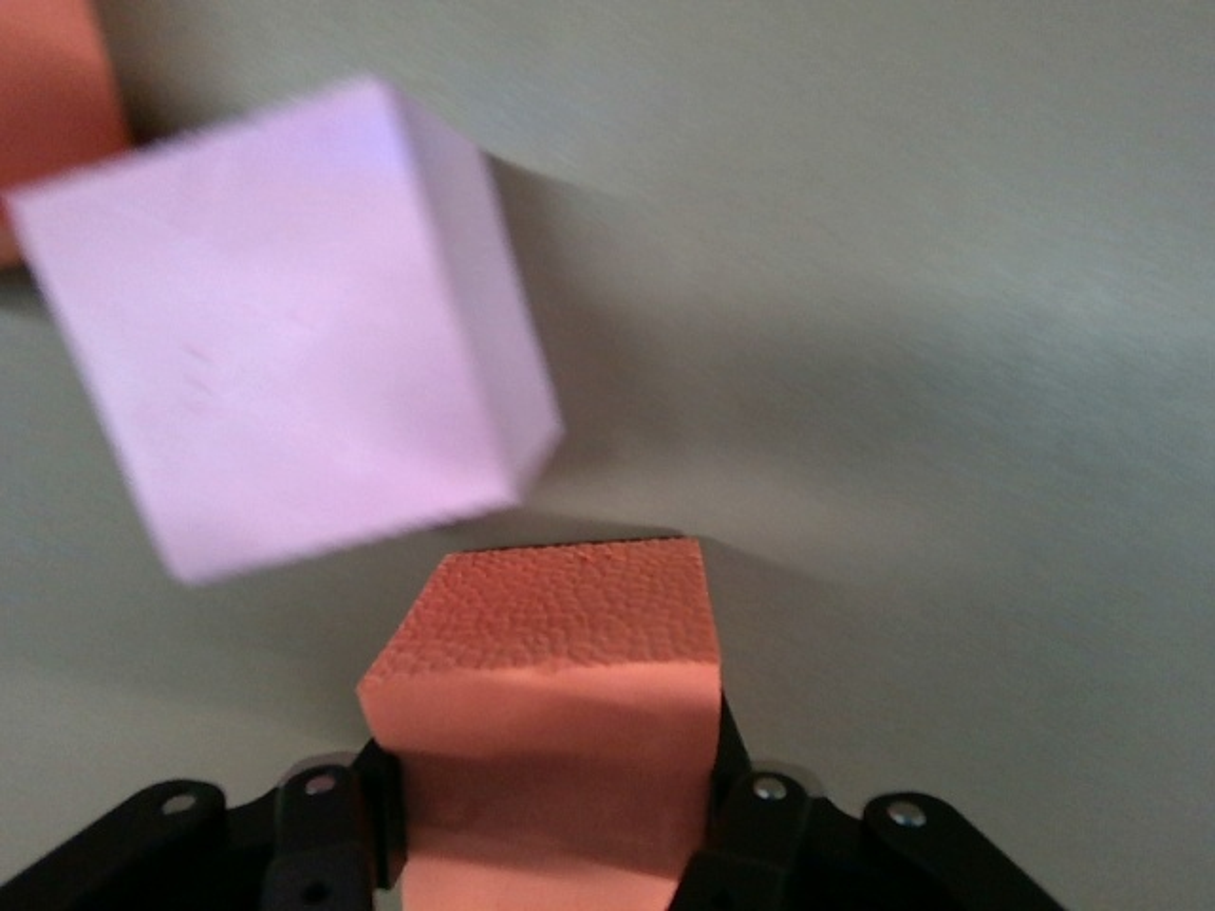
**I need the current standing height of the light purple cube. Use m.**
0.059

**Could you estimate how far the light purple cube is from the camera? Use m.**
0.109

